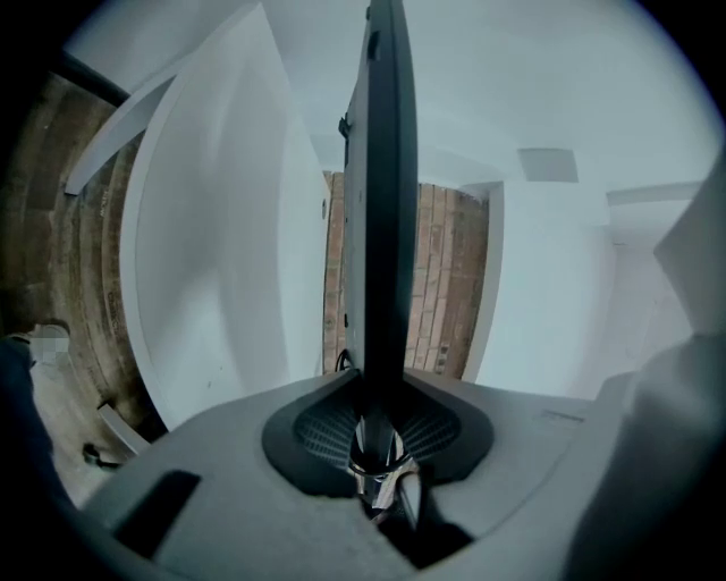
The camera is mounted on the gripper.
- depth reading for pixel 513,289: 24.2 inches
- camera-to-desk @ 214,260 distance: 5.3 inches
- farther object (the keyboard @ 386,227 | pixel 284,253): Pixel 284,253
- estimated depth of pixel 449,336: 31.7 inches
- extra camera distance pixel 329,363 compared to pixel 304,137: 18.5 inches
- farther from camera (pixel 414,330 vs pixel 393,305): Pixel 414,330
